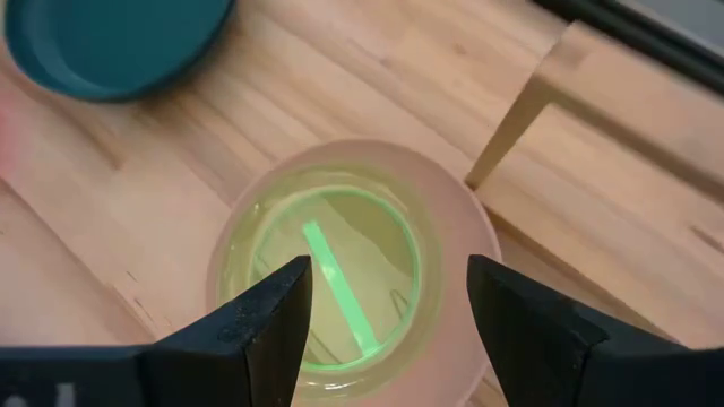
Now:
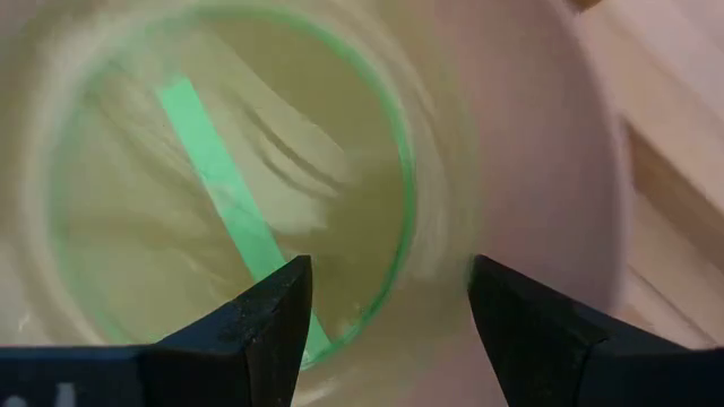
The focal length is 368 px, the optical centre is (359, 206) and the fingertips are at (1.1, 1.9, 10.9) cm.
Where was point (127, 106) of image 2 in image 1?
[289, 236]
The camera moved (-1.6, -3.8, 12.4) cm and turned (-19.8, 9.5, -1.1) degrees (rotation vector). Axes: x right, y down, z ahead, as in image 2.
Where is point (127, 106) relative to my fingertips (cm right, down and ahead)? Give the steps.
Same point in image 1: (289, 236)
Lens distortion: small
Without the rotation = (289, 236) rotated by (19.8, -9.5, 1.1) degrees = (220, 102)
Disparity in x = 220 - 127 = 93 px
Pixels from centre = 220 - 359 = -139 px
Depth = (focal length × move right - pixels from centre × move ahead) / disparity = (368 × (-1.6) - (-139) × 12.4) / 93 = (-588.8 - (-1723.6)) / 93 = 1134.8 / 93 = 12.2 cm
Right of the camera = (x - centre x) × depth / focal length = (127 - 359) × 12.2 / 368 = -7.7 cm
Down from the camera = (y - centre y) × depth / focal length = (106 - 206) × 12.2 / 368 = -3.3 cm
Offset = (right, down, depth) - fingertips = (-7.7, -3.3, 12.2) - (1.1, 1.9, 10.9) = (-8.8, -5.2, 1.3) cm
Would the fingertips close on that exact spot? no
